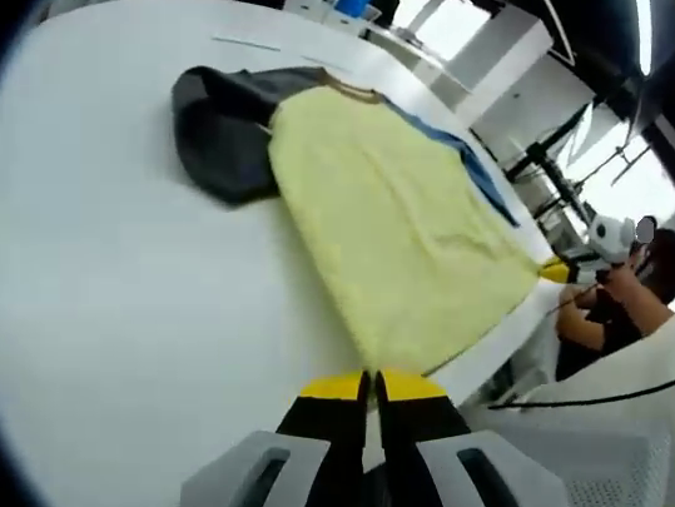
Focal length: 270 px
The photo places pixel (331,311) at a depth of 16.1 centimeters.
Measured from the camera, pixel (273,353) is 13.5 centimeters away.
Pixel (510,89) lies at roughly 331.8 centimeters from the camera.
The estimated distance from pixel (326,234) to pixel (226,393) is 11.9 centimeters.
